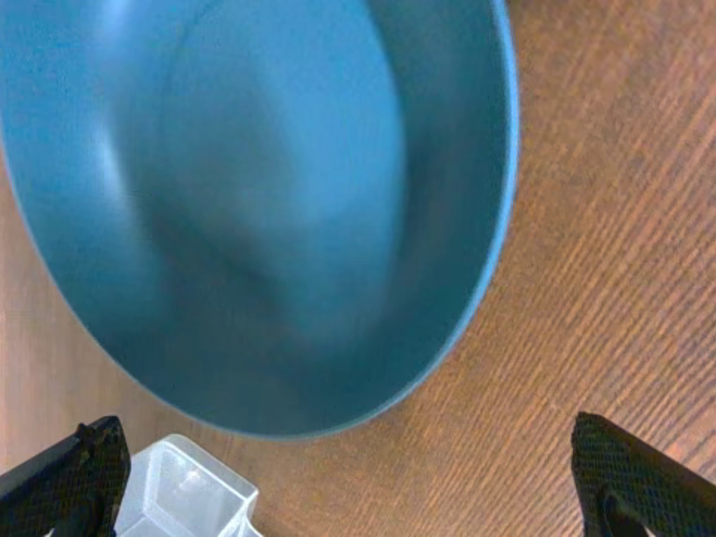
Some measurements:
With the gripper as reference, the blue bowl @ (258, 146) sits to the left.
Only counting the approach direction, the blue bowl is forward of the fingertip plane by 12 centimetres.
For the fingers to point right at the blue bowl, the wrist-cam view says move up.
